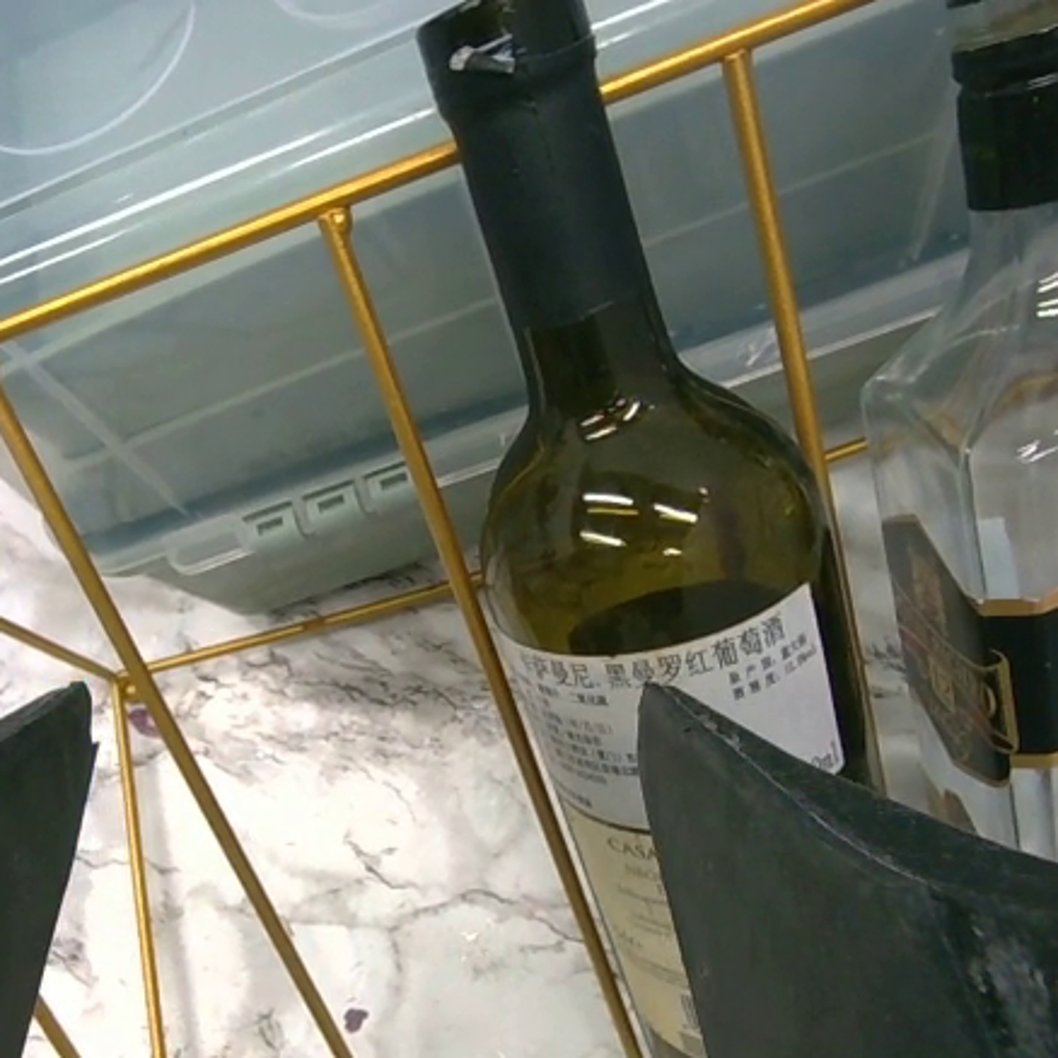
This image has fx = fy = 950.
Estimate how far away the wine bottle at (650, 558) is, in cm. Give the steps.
Real span ≈ 6.9 cm
Edges: (489, 610), (821, 505)
Span in pixels = sqrt((821 - 489)^2 + (610 - 505)^2) = 348 px
Distance from the camera = focal length * real span / span in pixels = 950 * 6.9 / 348 = 18.8 cm
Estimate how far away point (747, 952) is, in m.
0.10
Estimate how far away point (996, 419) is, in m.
0.17
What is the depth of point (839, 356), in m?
0.27
